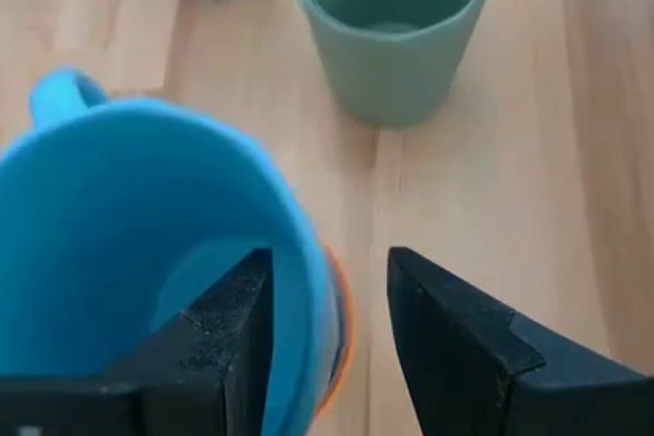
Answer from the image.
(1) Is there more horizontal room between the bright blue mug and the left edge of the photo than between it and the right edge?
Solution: no
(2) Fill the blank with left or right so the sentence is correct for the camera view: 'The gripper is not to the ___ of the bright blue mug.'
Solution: left
